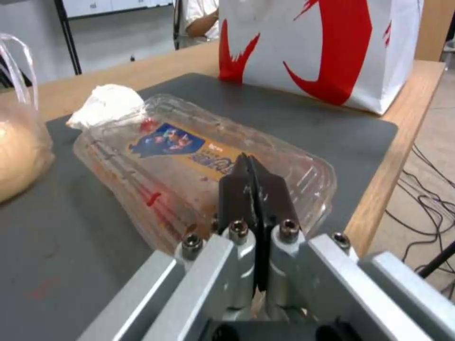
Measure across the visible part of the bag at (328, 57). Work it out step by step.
True span ~ 31.9 cm
Endpoints: (219, 57), (413, 57)
Span in pixels = 413 - 219 = 194 px
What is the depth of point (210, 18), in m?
1.78
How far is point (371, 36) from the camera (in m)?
0.27
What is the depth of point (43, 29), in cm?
213.1
